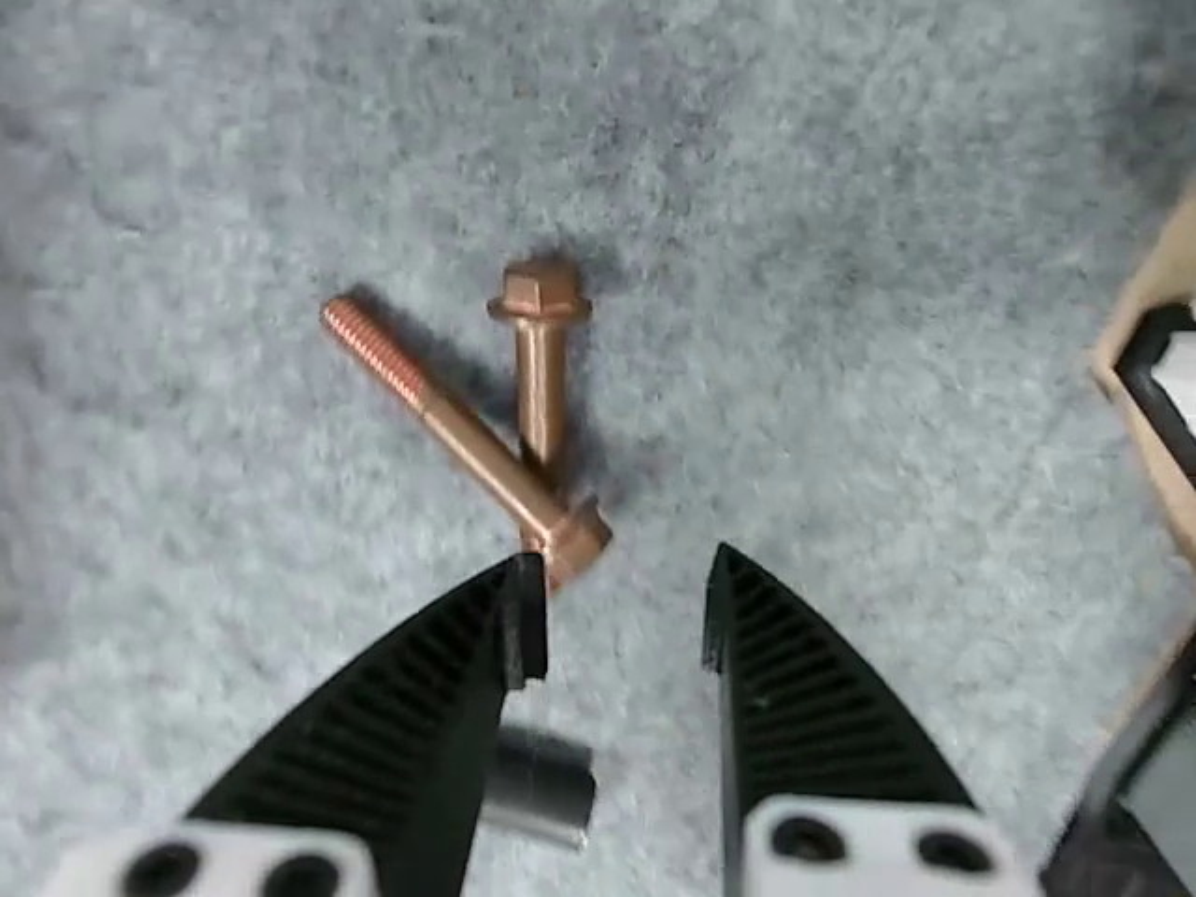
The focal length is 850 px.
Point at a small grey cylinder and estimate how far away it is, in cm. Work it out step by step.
Position in the image: (542, 783)
Endpoints: (530, 835), (554, 735)
Apparent span = √((554 - 530)² + (835 - 735)²) = 103 px
Actual span ≈ 2.4 cm
Depth = focal length · actual span / apparent span = 850 · 2.4 / 103 = 19.8 cm
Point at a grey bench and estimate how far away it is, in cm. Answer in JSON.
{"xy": [897, 283], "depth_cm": 16.6}
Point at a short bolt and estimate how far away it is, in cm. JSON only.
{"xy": [539, 365], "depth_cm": 16.2}
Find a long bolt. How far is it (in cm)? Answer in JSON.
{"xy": [456, 428], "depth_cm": 16.5}
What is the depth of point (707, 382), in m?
0.175
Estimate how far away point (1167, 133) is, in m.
0.153
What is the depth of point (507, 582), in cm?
11.9
